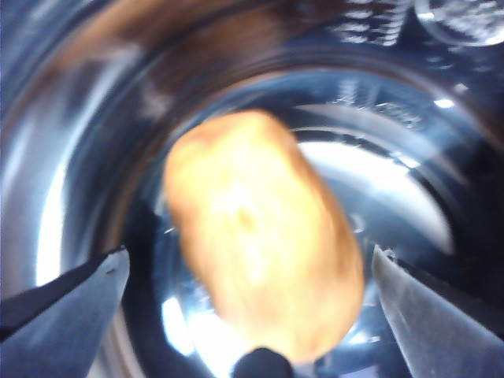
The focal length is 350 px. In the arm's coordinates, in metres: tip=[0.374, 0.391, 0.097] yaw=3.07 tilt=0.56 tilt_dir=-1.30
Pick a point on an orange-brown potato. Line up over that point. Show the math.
Orange-brown potato: pixel (260, 237)
Spot straight below the gripper: (257, 256)
Error right in the image ≈ 0.011 m
Error up in the image ≈ 0.007 m
Image right, in the arm's axes = (cos(yaw), sin(yaw)) = (cos(3.07), sin(3.07)) = (-0.997, 0.072)
Image up, in the arm's axes = (-sin(yaw), cos(yaw)) = (-0.072, -0.997)
Move = error right × image right + error up × image up = 0.011 × (-0.997, 0.072) + 0.007 × (-0.072, -0.997) = (-0.011, -0.006) m
New position = tip + move = (0.374, 0.391) + (-0.011, -0.006) = (0.363, 0.385) m
Length of the move = √((-0.011)² + (-0.006)²) = 0.013 m
Already lined up (within 0.02 m)? 0.013 < 0.02, so yes
